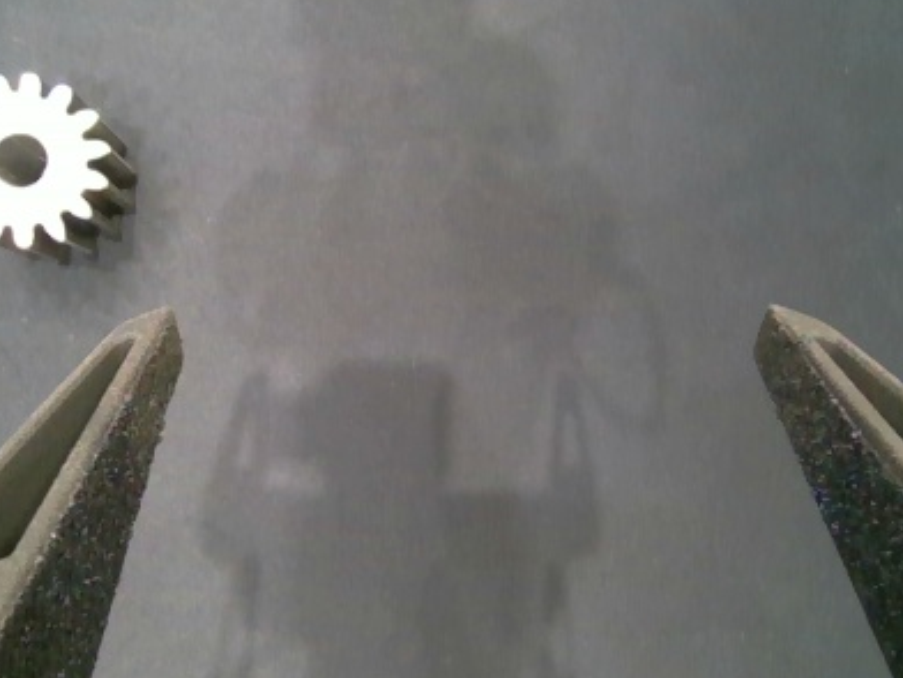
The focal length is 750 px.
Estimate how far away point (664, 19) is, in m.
0.263
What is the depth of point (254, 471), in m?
0.249
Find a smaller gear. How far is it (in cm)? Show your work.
Location: (38, 178)
Edge pixels: (14, 246), (52, 89)
Apparent size = sqrt((52 - 14)^2 + (246 - 89)^2) = 162 px
Real size ≈ 4.7 cm
Depth = focal length * real size / apparent size = 750 * 4.7 / 162 = 21.8 cm
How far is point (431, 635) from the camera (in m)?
0.253
